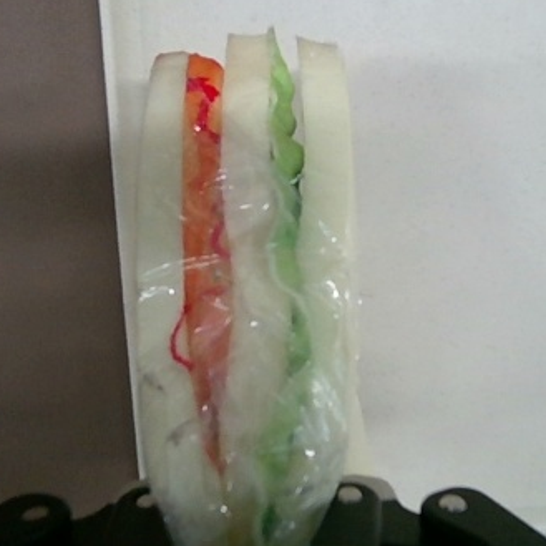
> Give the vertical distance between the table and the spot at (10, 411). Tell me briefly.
Relative to the table, the height of the spot at (10, 411) is 0 millimetres.
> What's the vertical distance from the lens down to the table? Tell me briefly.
The lens's height over the table is 230 millimetres.
